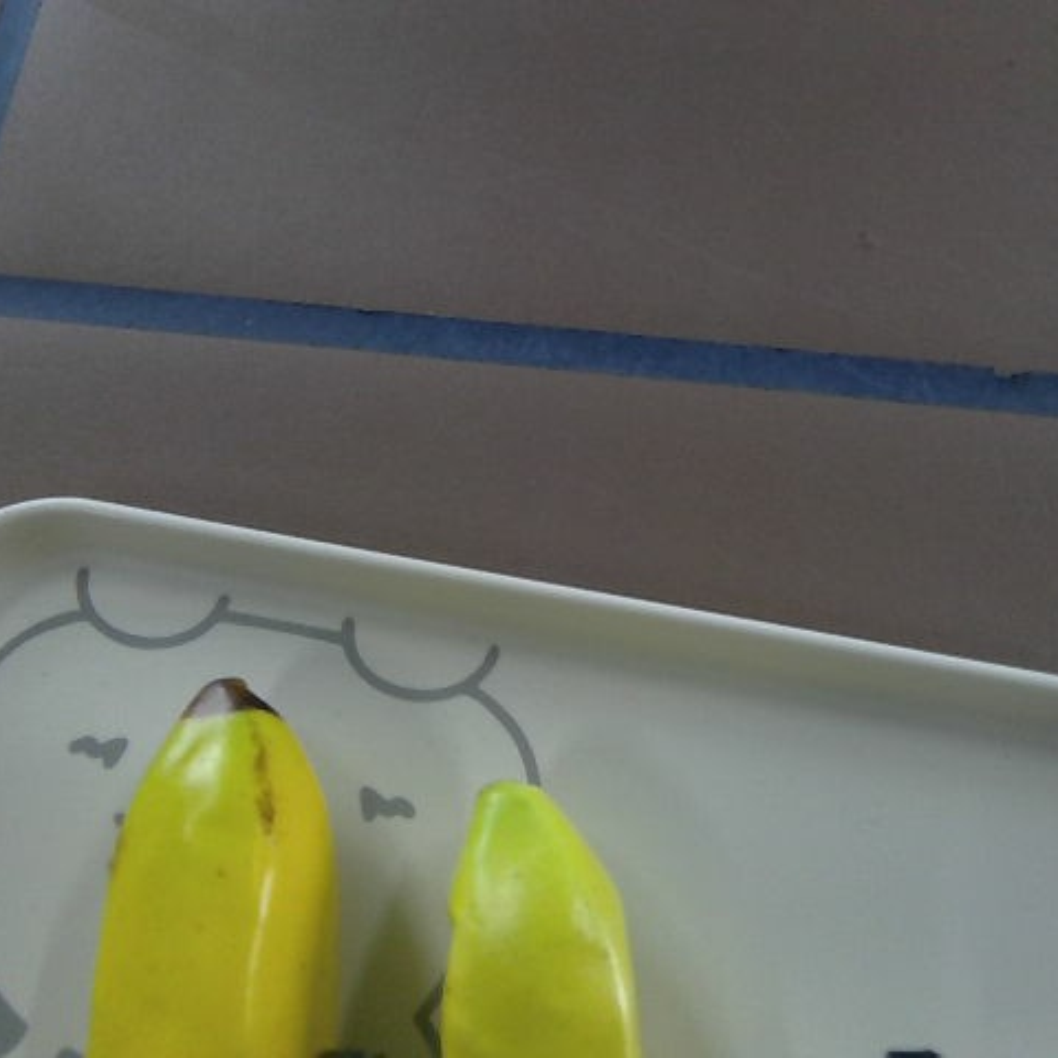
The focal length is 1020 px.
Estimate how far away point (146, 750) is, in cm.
19.4
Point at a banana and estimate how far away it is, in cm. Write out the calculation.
Pixel: (217, 946)
Edges: (111, 868), (333, 868)
Span in pixels = 333 - 111 = 222 px
Real span ~ 3.4 cm
Depth = focal length * real span / span in pixels = 1020 * 3.4 / 222 = 15.6 cm
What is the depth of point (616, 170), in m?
0.230
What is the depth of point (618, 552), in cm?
20.4
